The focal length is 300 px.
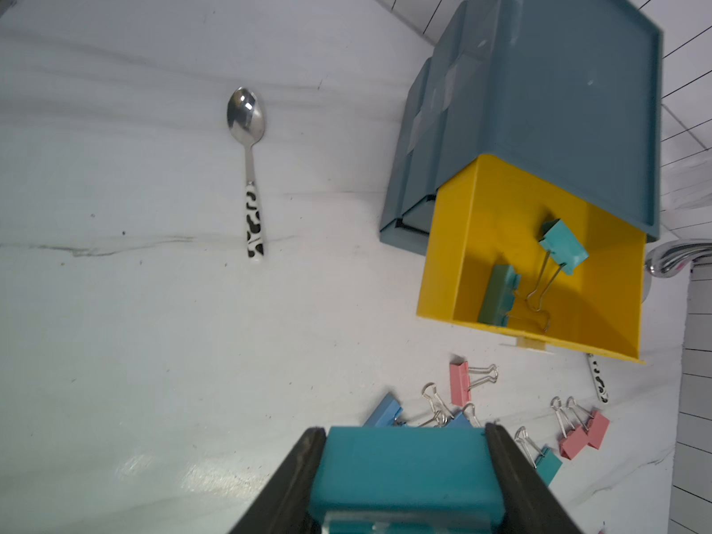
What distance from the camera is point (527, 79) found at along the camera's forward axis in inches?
7.63

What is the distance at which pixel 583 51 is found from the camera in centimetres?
21.3

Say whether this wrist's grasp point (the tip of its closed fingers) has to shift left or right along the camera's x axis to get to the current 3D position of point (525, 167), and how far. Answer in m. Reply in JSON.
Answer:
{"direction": "right", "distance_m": 0.101}

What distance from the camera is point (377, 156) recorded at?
0.40 m

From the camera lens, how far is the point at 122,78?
0.34 m

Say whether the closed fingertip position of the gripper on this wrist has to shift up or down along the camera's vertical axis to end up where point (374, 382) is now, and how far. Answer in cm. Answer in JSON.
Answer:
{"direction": "down", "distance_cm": 8.4}

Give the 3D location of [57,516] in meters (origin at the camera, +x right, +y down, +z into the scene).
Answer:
(-0.249, 0.198, 0.293)

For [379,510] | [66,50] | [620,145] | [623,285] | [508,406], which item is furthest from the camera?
[508,406]

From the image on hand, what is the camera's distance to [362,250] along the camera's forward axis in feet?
1.26

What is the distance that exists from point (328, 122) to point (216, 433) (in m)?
0.35

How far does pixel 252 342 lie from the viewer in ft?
1.12

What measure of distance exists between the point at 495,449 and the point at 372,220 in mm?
333

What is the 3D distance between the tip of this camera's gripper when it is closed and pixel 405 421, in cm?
31.6

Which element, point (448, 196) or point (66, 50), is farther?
point (66, 50)

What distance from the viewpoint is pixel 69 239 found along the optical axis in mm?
315

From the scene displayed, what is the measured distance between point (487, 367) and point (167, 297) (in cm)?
40.2

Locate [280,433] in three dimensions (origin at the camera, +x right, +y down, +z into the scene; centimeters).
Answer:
(-7.9, 16.9, 34.0)

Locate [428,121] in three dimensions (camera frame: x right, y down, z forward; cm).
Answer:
(7.6, -13.9, 29.9)

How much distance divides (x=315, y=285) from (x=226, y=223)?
4.49 inches

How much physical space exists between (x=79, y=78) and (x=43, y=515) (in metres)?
0.37

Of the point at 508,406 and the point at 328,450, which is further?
the point at 508,406

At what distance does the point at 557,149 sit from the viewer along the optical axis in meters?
0.20

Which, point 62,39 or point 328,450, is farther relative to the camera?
point 62,39

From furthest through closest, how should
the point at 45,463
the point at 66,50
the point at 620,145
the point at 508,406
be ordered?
the point at 508,406 > the point at 66,50 > the point at 45,463 > the point at 620,145

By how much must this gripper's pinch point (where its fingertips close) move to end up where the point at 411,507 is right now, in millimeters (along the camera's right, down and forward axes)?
(-1, 0, -27)

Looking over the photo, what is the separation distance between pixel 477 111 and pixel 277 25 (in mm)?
312

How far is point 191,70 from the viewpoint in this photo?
35.6 cm
